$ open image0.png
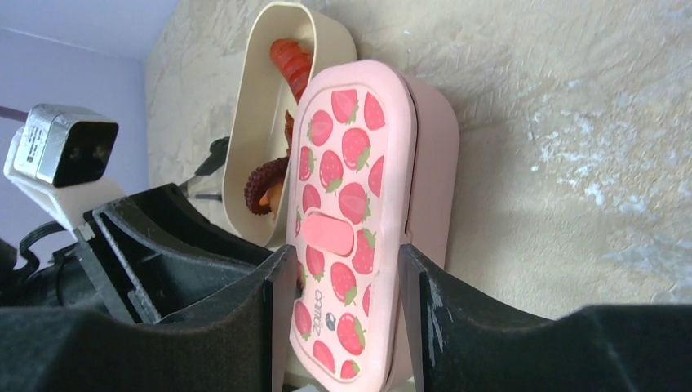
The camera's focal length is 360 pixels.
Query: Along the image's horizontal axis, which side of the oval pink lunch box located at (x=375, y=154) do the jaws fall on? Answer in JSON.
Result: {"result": "left"}
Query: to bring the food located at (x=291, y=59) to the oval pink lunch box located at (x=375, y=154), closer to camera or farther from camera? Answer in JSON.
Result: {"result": "closer"}
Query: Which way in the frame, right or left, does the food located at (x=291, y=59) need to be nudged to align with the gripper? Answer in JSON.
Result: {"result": "right"}
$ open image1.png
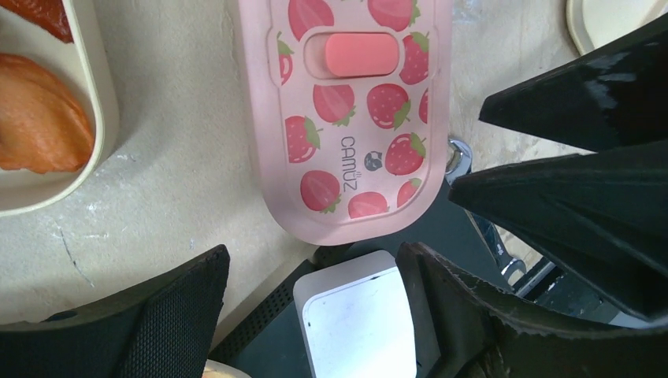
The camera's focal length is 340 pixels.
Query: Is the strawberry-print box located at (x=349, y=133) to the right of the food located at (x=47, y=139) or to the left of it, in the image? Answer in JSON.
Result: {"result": "right"}
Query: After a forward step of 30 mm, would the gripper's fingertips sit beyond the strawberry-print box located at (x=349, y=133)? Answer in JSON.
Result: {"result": false}
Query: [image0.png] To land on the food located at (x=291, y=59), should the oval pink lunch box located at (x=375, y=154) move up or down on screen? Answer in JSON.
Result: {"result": "up"}
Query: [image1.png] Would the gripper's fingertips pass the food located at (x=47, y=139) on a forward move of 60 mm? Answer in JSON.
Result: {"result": true}
